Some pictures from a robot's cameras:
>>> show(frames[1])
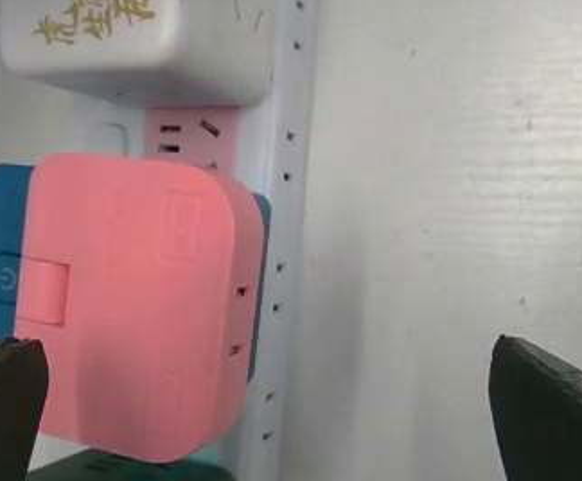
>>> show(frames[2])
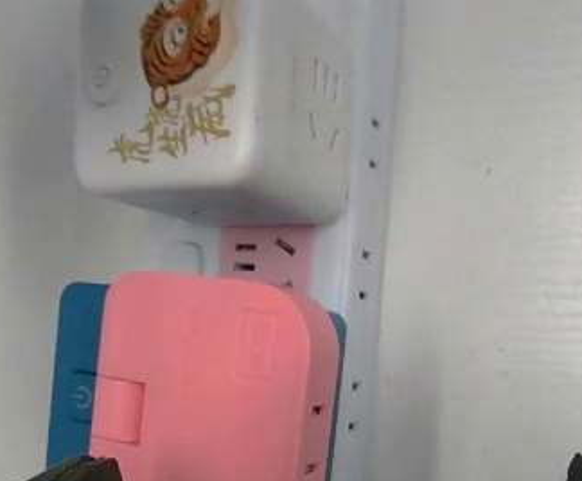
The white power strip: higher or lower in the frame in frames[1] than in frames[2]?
higher
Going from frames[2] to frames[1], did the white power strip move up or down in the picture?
up
